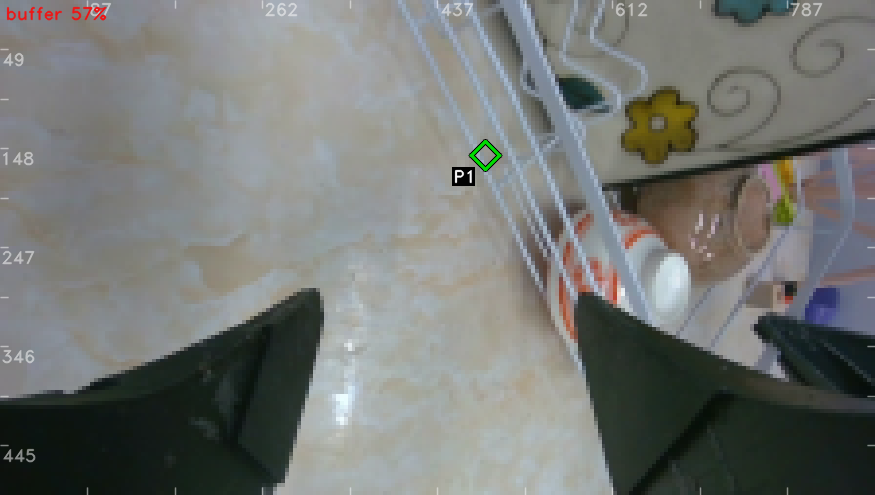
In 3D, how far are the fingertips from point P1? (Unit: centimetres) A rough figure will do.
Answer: 19 centimeters away.
